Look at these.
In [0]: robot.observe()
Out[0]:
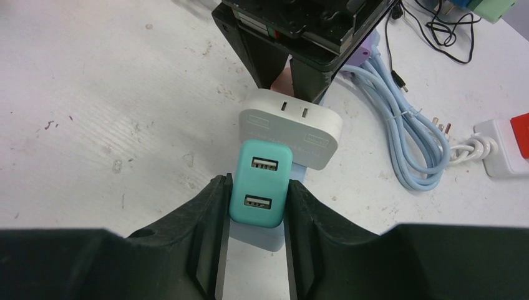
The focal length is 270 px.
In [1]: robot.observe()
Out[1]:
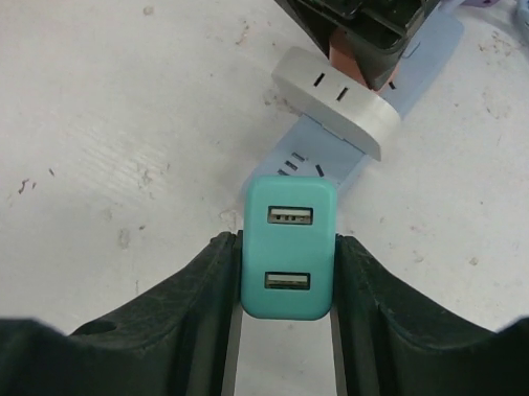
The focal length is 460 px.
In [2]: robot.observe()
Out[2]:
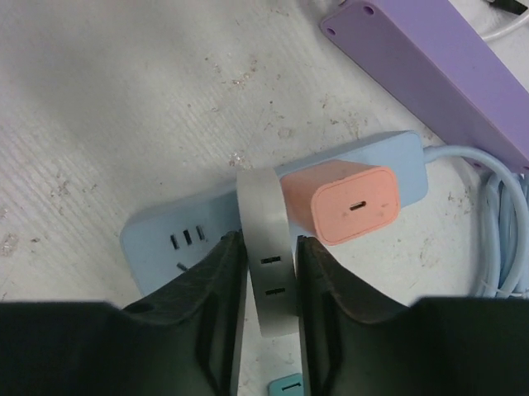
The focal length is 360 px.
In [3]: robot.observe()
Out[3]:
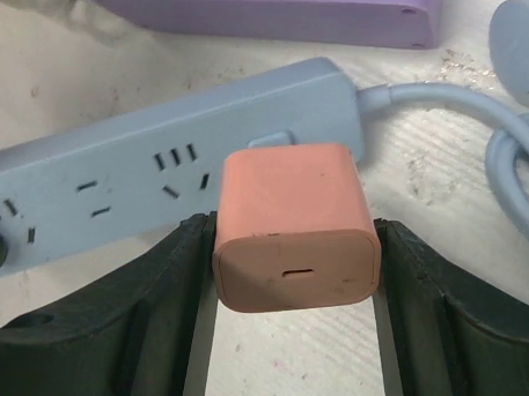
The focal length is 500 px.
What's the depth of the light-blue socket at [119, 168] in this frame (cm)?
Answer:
19.5 cm
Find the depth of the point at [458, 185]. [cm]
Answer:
20.9 cm
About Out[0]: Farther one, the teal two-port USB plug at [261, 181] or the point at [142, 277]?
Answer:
the teal two-port USB plug at [261, 181]
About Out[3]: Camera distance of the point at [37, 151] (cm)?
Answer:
19.5 cm
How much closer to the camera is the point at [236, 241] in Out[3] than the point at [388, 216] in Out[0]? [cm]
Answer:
18.2 cm
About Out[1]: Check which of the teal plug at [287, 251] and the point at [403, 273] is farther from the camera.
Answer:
the point at [403, 273]
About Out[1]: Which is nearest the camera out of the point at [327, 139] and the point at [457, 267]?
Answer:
the point at [327, 139]
